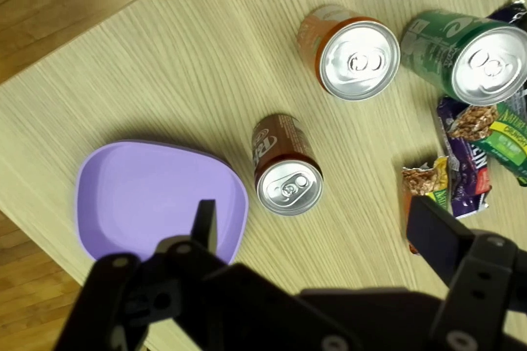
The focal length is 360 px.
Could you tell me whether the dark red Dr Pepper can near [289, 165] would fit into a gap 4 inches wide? yes
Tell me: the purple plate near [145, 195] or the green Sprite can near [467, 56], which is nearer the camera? green Sprite can
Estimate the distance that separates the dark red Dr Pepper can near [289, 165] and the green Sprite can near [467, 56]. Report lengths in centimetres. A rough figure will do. 14
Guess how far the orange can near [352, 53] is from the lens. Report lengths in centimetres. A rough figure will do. 24
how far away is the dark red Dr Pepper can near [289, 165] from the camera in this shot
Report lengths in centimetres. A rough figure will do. 28
